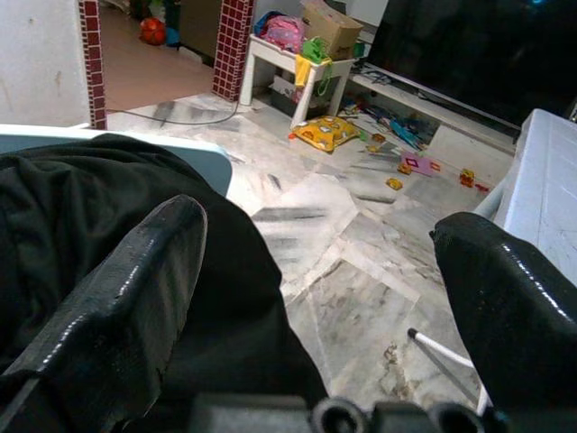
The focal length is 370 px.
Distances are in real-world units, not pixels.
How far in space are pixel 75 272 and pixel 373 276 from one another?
116.5 cm

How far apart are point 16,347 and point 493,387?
0.847ft

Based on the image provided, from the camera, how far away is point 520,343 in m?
0.067

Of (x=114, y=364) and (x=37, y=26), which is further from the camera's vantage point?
(x=37, y=26)

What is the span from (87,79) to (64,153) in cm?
115.3

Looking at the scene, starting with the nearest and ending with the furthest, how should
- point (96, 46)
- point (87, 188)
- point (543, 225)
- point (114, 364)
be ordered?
point (114, 364), point (87, 188), point (543, 225), point (96, 46)

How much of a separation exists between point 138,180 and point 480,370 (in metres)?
0.309

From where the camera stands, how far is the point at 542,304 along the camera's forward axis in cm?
6.3

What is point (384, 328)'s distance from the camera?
44.94 inches

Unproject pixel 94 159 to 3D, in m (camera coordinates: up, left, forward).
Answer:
(0.052, 0.179, 0.342)

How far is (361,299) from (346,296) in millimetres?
53

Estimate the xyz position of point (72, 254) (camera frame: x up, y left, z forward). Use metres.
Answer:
(-0.029, 0.153, 0.263)

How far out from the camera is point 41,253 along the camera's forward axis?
0.252 m

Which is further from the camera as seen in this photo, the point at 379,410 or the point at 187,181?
the point at 187,181

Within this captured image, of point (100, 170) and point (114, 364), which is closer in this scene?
point (114, 364)

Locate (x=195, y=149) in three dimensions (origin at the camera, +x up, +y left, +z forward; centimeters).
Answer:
(8.7, 12.1, 49.0)

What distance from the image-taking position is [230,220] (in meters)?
0.396

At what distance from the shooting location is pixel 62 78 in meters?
1.284

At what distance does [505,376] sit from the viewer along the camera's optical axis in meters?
0.072

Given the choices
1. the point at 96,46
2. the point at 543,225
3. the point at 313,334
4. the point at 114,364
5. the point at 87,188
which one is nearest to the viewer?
the point at 114,364

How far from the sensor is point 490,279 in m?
0.076

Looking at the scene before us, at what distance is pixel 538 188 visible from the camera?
0.447 m

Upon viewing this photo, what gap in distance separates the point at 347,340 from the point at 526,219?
0.795 m
